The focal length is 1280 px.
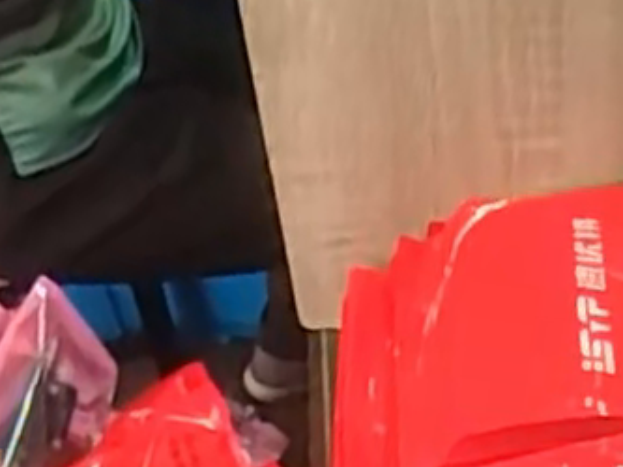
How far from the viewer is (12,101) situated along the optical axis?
3.460 feet

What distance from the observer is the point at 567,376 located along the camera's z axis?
596mm

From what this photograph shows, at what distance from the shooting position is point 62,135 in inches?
42.19

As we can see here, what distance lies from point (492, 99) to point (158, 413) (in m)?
0.42

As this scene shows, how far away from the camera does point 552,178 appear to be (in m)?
0.69

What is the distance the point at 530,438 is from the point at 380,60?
0.671ft

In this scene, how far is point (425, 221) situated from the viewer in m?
0.70

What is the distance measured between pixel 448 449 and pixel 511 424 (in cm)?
3.4

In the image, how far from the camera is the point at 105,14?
44.88 inches

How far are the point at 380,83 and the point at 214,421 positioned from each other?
378mm

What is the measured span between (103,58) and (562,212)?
0.55 meters

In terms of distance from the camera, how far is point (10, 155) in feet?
3.55

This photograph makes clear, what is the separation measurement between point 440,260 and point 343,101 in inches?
4.18

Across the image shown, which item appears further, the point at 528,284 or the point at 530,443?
the point at 528,284

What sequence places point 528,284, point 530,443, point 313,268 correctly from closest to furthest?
point 530,443 < point 528,284 < point 313,268

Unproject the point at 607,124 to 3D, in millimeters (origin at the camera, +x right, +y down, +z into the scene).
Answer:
(157, -58, 667)

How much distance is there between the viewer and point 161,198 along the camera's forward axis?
1107 millimetres

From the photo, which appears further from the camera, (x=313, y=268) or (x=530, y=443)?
(x=313, y=268)

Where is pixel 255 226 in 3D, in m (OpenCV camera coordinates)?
(-0.047, -0.005, 1.113)

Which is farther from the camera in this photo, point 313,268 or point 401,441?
point 313,268

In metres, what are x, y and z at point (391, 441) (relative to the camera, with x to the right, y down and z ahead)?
(0.040, 0.103, 0.629)

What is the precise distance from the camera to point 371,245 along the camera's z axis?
0.72 metres

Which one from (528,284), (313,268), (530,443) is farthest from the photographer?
(313,268)
